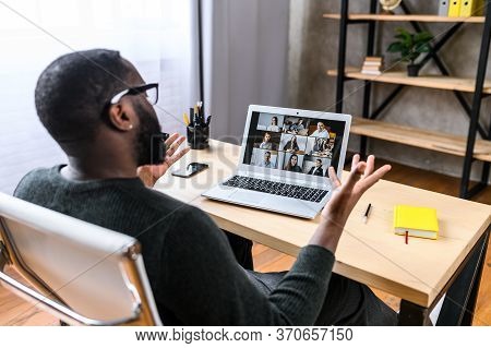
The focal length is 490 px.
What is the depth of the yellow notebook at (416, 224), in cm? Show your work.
Edges: (393, 222), (438, 222)
Real size across the view ≈ 10.8 cm
Size in the image = 438 − 393 = 45 px
Depth = focal length × real size ÷ size in the image = 490 × 10.8 ÷ 45 = 117.6 cm
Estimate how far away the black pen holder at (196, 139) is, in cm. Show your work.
Edges: (197, 125), (197, 150)
Real size across the view ≈ 8.8 cm
Size in the image = 150 − 125 = 25 px
Depth = focal length × real size ÷ size in the image = 490 × 8.8 ÷ 25 = 172.5 cm
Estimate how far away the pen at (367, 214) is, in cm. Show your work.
Edges: (371, 203), (364, 221)
Real size across the view ≈ 5.0 cm
Size in the image = √((371 − 364)² + (221 − 203)²) = 19 px
Depth = focal length × real size ÷ size in the image = 490 × 5.0 ÷ 19 = 128.9 cm
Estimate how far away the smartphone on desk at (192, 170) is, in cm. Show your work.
Edges: (171, 174), (208, 165)
Real size across the view ≈ 12.3 cm
Size in the image = √((208 − 171)² + (174 − 165)²) = 38 px
Depth = focal length × real size ÷ size in the image = 490 × 12.3 ÷ 38 = 158.6 cm
